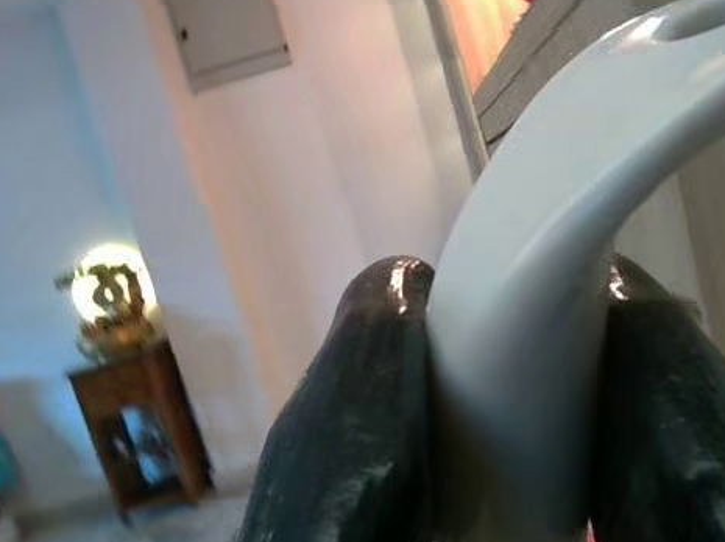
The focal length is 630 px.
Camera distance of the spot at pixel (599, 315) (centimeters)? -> The depth is 6.2 cm.
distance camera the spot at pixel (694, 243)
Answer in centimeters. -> It's 69.8 cm away.
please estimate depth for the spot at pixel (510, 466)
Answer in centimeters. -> 6.7 cm from the camera.
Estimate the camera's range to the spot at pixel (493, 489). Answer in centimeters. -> Depth: 6.9 cm.
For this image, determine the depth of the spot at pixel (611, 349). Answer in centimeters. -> 6.4 cm.
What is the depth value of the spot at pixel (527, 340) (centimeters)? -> Its depth is about 6.0 cm.
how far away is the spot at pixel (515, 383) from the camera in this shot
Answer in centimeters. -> Its depth is about 6.3 cm.
